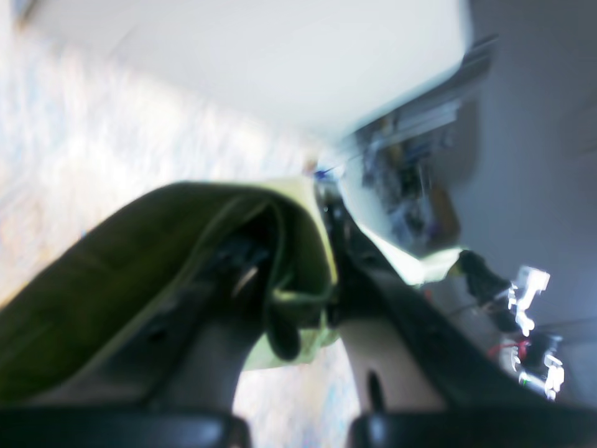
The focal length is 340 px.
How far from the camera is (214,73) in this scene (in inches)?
23.75

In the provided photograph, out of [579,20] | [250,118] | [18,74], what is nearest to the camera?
[18,74]

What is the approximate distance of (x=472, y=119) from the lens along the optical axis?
2.016 metres

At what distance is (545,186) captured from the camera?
190.6cm

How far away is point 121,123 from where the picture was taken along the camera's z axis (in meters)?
0.514

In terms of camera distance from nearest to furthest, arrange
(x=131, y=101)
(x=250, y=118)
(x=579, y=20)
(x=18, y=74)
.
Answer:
(x=18, y=74), (x=131, y=101), (x=250, y=118), (x=579, y=20)

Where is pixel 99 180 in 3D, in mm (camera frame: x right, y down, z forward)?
(-267, -59, 458)

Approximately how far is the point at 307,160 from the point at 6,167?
69.8 cm

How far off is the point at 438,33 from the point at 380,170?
81.3cm

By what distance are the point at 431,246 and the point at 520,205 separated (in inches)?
27.94

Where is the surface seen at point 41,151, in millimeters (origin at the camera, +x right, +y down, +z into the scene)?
(-309, -87, 412)

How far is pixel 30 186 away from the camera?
1.279 feet

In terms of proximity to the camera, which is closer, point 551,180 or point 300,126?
point 300,126

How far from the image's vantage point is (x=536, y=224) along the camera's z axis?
1933 millimetres

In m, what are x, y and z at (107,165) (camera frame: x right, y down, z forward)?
(-0.265, -0.081, 0.474)

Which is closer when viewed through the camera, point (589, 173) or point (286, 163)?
point (286, 163)

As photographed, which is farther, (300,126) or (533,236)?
(533,236)

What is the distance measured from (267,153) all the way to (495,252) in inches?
70.77

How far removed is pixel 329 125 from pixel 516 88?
5.304ft

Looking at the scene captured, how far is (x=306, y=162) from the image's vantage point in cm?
96.0

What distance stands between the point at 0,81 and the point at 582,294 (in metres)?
2.515

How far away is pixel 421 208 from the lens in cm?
175.6

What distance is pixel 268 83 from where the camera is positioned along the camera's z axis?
0.675 m
